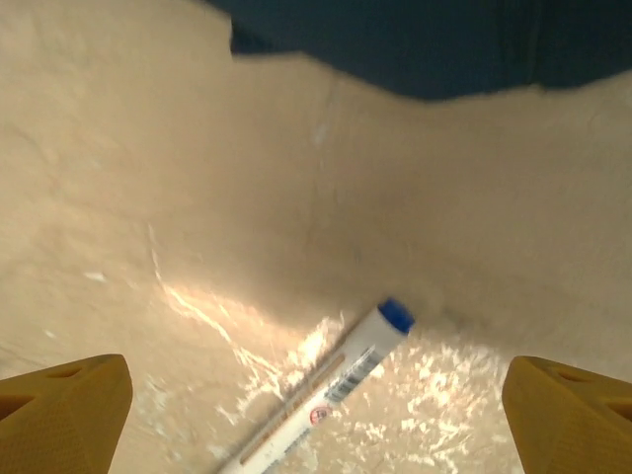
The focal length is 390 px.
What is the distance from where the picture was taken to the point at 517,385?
0.089 metres

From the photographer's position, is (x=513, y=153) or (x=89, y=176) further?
(x=89, y=176)

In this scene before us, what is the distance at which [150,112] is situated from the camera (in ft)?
0.491

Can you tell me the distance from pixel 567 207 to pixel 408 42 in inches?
2.94

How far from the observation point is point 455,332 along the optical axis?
0.441 feet

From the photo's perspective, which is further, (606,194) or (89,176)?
(89,176)

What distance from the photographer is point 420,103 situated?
0.130 meters

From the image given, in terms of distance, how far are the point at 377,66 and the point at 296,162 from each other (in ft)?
0.140

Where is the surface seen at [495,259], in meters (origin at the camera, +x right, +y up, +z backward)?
(0.061, -0.008, -0.130)

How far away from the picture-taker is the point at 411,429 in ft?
0.462

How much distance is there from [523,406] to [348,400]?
72 mm

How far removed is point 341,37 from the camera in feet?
0.436

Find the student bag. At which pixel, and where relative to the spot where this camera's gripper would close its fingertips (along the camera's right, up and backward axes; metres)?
[444,49], offset (0.042, 0.095, -0.033)

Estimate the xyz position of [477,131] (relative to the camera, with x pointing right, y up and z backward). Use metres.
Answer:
(0.054, 0.034, -0.127)

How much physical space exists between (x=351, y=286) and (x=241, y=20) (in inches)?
4.09

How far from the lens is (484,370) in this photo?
13.4 centimetres

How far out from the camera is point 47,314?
16.9 cm
